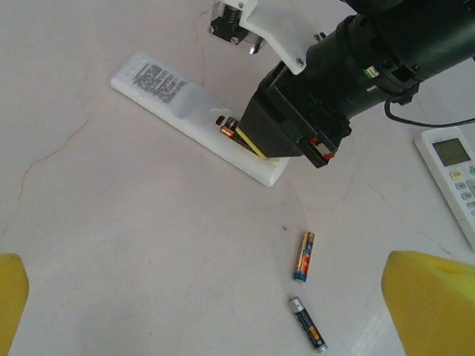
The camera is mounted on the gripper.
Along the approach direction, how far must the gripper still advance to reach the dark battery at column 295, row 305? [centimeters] 13.1 cm
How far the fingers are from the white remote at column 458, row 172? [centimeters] 37.5 cm
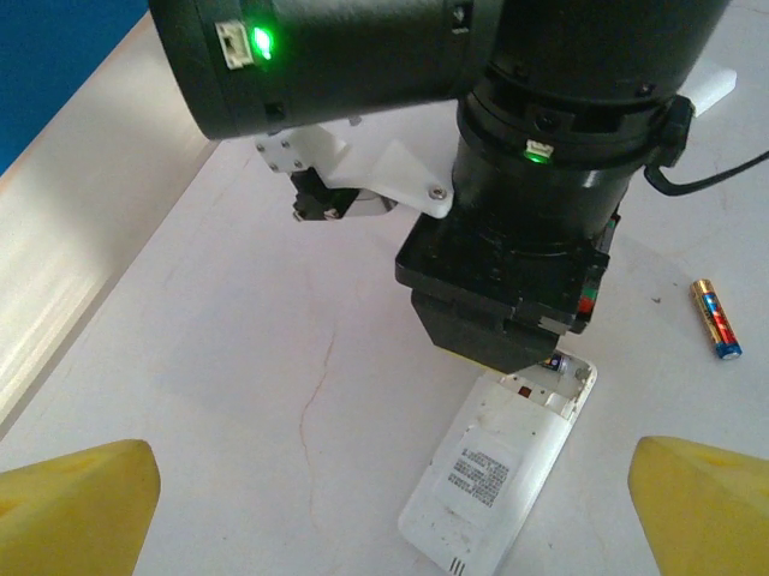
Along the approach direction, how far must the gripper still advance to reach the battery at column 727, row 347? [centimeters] 12.5 cm
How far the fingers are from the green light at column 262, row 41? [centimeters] 8.1 cm
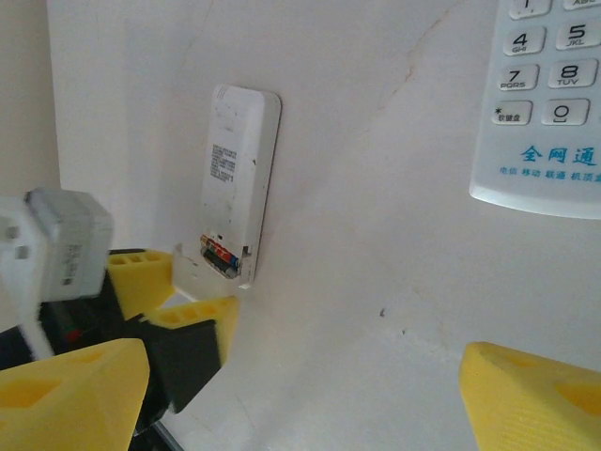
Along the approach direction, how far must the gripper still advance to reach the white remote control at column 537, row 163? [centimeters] 4.0 cm
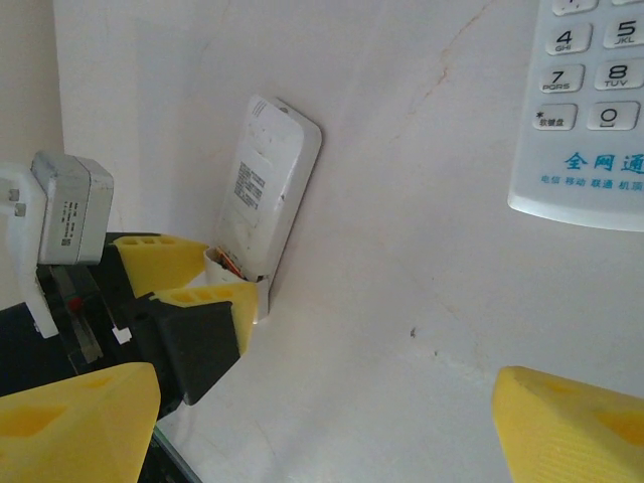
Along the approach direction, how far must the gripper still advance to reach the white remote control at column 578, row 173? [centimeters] 4.0 cm
